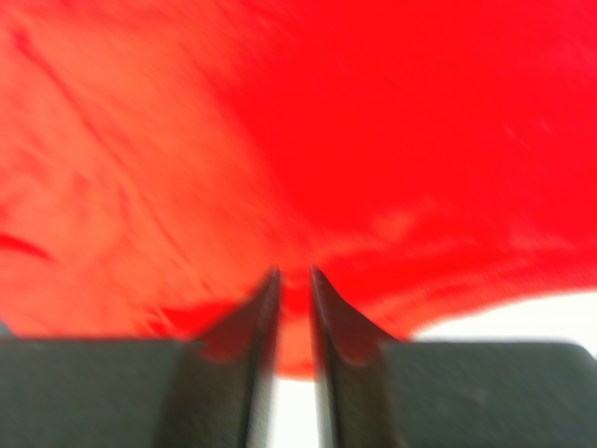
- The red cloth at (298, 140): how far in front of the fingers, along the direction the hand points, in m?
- 0.044 m
